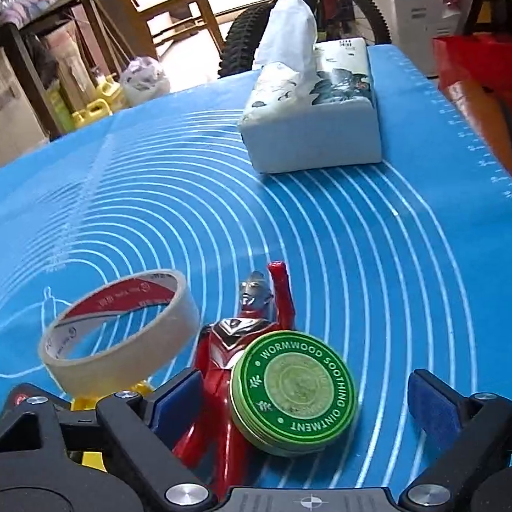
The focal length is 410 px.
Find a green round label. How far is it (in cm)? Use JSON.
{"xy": [293, 382], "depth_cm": 15.1}
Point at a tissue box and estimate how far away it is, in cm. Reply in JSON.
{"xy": [299, 122], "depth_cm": 24.9}
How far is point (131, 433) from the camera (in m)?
0.075
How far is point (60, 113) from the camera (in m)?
1.131
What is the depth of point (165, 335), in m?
0.172
